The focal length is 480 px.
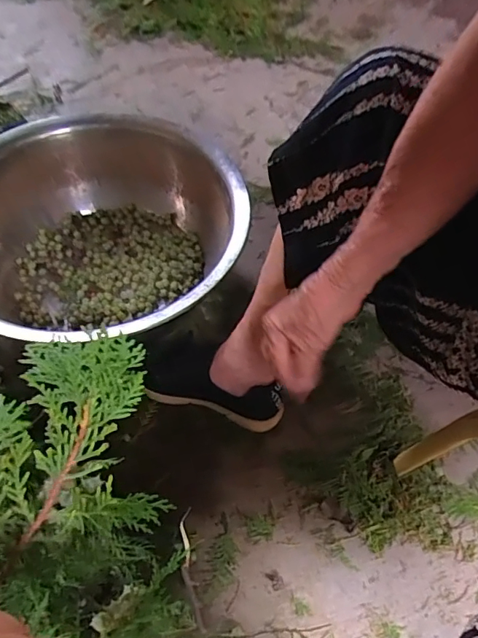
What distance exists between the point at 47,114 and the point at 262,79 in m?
0.488

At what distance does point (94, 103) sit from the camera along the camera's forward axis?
3.722ft

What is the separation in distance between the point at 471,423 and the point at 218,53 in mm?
1114

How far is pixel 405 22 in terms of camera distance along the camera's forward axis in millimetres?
1416

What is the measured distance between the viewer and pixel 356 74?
0.425 m

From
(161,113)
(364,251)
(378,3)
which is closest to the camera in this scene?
(364,251)

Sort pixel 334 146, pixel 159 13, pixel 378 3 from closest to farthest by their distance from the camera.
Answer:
pixel 334 146, pixel 159 13, pixel 378 3

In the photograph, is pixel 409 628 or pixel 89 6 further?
pixel 89 6

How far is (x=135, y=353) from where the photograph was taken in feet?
0.718

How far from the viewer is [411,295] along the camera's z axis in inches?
19.30

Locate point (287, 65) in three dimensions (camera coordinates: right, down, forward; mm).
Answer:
(118, -602, 1223)

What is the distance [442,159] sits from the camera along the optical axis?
335mm

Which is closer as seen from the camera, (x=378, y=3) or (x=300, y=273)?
(x=300, y=273)

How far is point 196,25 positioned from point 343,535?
1.252 m

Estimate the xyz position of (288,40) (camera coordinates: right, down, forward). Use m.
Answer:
(0.131, -0.724, 1.343)

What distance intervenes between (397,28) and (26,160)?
1112mm

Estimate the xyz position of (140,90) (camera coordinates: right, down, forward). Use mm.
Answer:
(-214, -494, 1114)

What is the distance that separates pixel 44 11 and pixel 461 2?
1.143m

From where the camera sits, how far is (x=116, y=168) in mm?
863

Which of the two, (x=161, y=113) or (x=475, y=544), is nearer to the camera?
(x=475, y=544)

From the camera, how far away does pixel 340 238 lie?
0.470m

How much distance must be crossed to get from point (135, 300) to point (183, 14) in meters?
0.885

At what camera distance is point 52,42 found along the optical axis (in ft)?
4.061
